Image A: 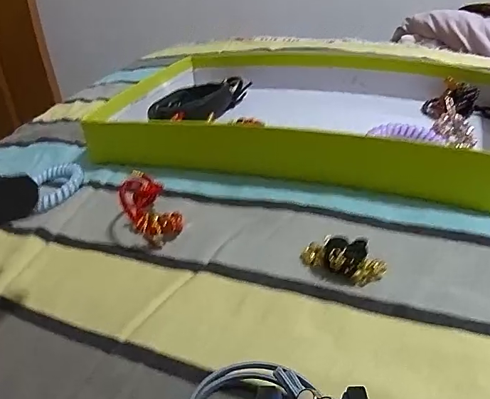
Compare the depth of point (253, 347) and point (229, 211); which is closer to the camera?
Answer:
point (253, 347)
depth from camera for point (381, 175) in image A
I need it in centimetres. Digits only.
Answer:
21.4
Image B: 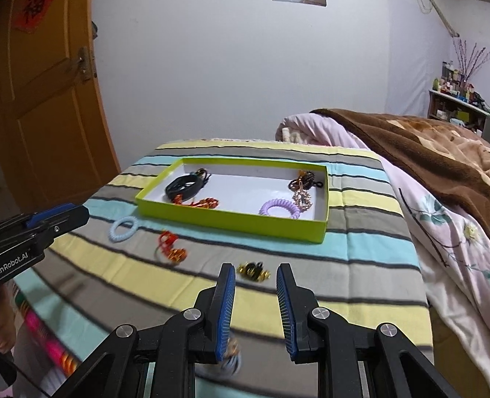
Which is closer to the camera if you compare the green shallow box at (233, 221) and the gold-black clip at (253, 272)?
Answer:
gold-black clip
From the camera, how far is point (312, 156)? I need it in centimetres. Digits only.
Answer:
46.3
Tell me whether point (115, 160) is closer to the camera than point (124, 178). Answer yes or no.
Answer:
no
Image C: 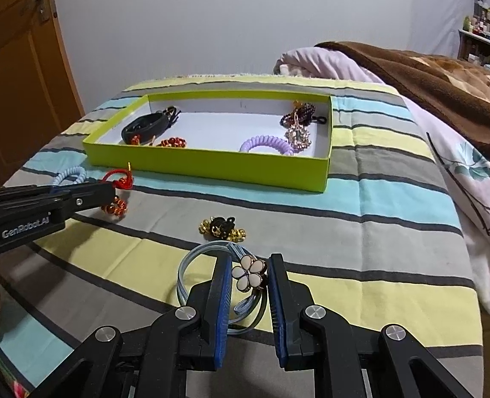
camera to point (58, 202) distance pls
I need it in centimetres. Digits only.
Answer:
12.7
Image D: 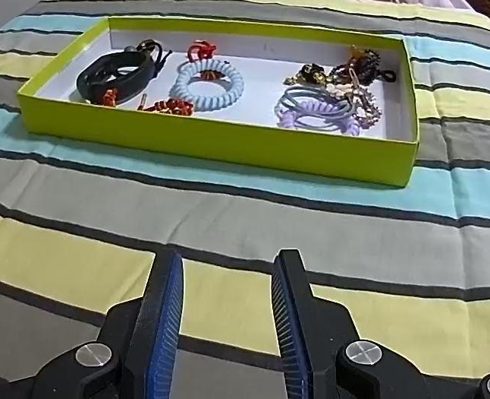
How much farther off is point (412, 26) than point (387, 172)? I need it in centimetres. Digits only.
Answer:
17.4
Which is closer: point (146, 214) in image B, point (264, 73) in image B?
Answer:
point (146, 214) in image B
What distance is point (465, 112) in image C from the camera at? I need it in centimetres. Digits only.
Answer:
42.1
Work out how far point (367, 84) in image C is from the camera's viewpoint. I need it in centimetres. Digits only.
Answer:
41.2
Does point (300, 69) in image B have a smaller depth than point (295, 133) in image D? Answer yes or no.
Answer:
no
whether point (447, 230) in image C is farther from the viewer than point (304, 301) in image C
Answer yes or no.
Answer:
yes
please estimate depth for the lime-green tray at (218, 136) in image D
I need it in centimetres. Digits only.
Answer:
28.4
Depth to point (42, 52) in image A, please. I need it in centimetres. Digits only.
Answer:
100.3
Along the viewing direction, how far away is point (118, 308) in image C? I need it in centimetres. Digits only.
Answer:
14.9
